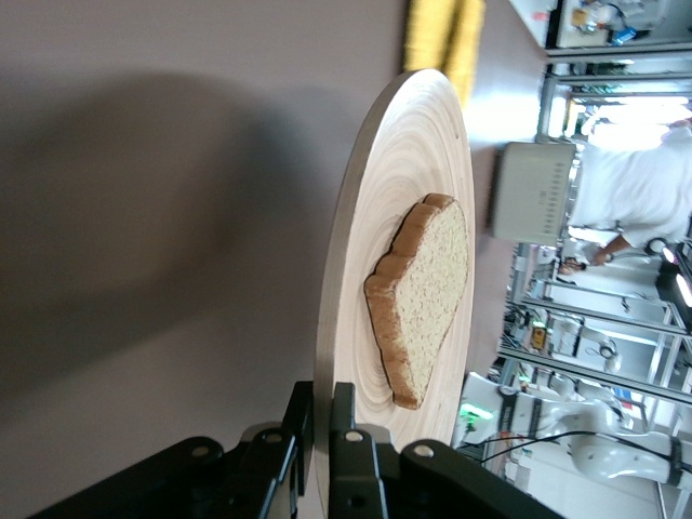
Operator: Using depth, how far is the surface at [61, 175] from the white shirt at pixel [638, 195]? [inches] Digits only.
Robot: 91.3
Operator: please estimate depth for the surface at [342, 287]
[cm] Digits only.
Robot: 14.8
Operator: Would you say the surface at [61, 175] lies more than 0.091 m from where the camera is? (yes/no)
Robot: Yes
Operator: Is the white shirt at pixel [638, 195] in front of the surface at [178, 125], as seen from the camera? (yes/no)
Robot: No
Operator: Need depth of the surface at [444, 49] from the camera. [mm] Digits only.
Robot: 530
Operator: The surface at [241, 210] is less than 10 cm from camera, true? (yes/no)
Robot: No
